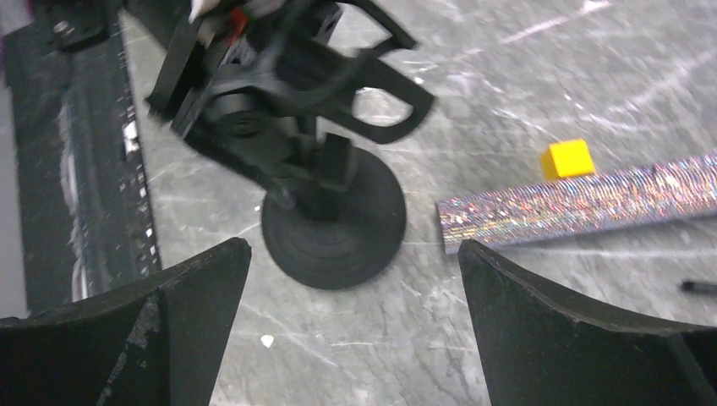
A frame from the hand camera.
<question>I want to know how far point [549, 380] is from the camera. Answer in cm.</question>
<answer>7.6 cm</answer>
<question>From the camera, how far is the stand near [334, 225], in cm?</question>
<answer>28.2 cm</answer>
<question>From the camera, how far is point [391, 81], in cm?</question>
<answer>11.0 cm</answer>
